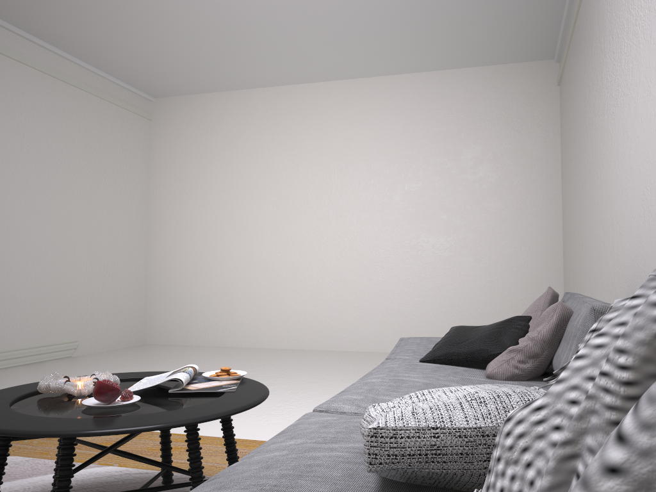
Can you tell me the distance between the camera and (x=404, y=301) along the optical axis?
645 cm

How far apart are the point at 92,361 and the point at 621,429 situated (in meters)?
6.13

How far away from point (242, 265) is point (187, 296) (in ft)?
2.80

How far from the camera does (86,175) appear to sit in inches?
248

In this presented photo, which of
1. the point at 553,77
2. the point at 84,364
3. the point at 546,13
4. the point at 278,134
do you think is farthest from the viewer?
the point at 278,134

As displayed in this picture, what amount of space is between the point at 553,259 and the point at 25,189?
539cm

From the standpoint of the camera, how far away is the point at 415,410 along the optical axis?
927 millimetres

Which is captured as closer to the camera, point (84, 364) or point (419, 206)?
point (84, 364)

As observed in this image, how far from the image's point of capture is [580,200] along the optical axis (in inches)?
178

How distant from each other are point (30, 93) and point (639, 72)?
5.45m

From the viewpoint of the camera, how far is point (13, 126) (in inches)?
212

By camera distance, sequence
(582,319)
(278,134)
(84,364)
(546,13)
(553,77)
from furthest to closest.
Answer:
(278,134) → (553,77) → (84,364) → (546,13) → (582,319)

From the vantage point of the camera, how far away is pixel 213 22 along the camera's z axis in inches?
207

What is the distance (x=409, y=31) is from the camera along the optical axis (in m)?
5.47

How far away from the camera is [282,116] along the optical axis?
6.98 meters

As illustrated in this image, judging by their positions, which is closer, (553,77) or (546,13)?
(546,13)

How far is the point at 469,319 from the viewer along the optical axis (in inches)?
246

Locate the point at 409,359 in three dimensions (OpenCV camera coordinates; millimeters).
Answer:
(270, 514, 2594)

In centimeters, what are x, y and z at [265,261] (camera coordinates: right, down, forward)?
(-104, 18, 693)

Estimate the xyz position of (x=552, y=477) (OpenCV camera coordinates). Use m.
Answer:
(0.17, 0.20, 0.48)

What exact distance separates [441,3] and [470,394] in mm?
4602

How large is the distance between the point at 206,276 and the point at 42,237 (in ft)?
6.49

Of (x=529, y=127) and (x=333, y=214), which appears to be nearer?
(x=529, y=127)
